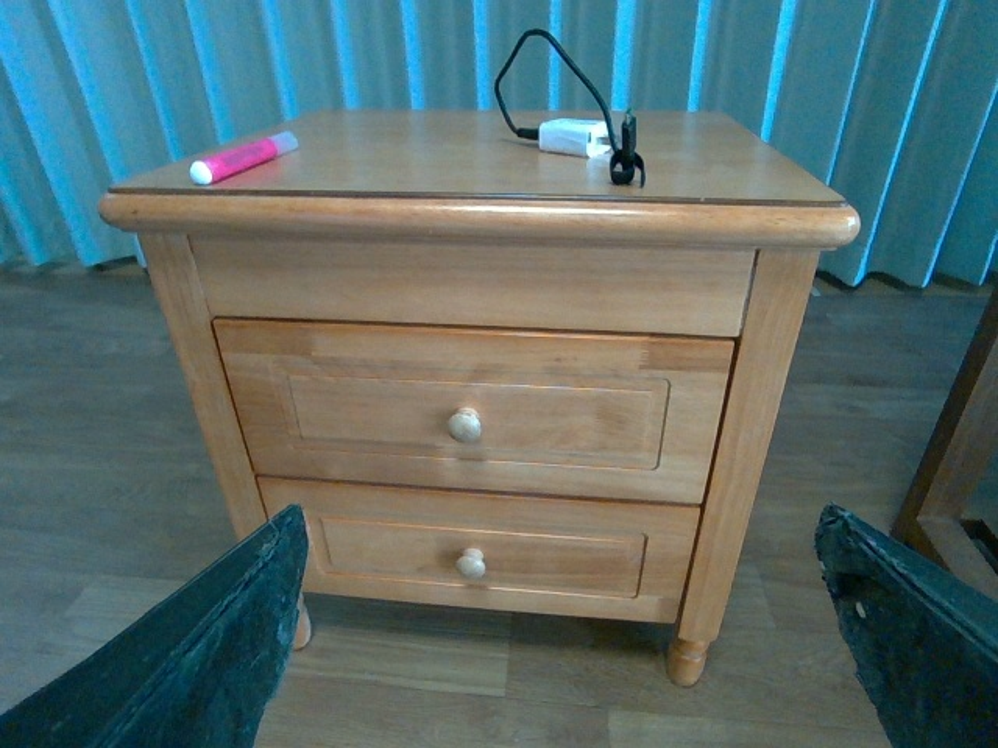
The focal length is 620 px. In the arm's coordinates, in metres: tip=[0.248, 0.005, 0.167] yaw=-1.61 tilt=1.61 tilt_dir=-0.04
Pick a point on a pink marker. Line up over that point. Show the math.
Pink marker: pixel (244, 156)
Where the gripper would land: below the picture
Error right in the picture ~ -0.196 m
Error up in the picture ~ 0.392 m
Picture right, in the arm's axes = (cos(yaw), sin(yaw)) = (cos(-1.61), sin(-1.61)) = (-0.039, -0.999)
Picture up, in the arm's axes = (-sin(yaw), cos(yaw)) = (0.999, -0.039)
Move = error right * picture right + error up * picture up = -0.196 * (-0.039, -0.999) + 0.392 * (0.999, -0.039) = (0.399, 0.181) m
Goal = tip + move = (0.248, 0.005) + (0.399, 0.181) = (0.647, 0.186) m
Distance to move = sqrt(0.399**2 + 0.181**2) = 0.438 m
Lined up before the move (within 0.02 m)? 0.438 >= 0.02, so no
